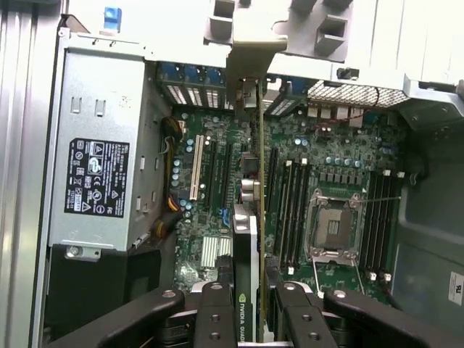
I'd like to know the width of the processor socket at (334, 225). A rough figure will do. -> 8 centimeters
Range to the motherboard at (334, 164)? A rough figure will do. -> 40 centimeters
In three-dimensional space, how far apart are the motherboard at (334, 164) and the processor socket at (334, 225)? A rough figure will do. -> 8 centimeters
